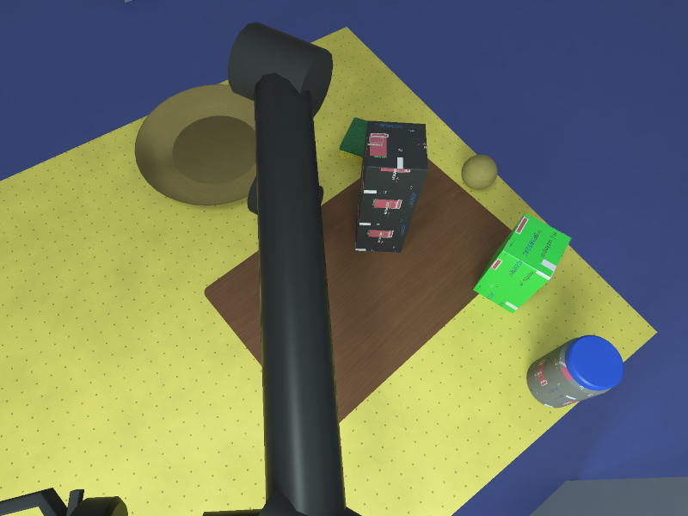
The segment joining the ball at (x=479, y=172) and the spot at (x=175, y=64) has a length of 1.51 meters.
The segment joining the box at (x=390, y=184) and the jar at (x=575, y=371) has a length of 0.30 meters.
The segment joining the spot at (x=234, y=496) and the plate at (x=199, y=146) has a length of 0.54 meters.
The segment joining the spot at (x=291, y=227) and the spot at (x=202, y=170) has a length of 0.46 meters.
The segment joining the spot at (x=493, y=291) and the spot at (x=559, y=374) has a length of 0.15 meters.
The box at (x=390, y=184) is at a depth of 0.56 meters.
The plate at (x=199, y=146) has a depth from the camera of 0.79 meters.
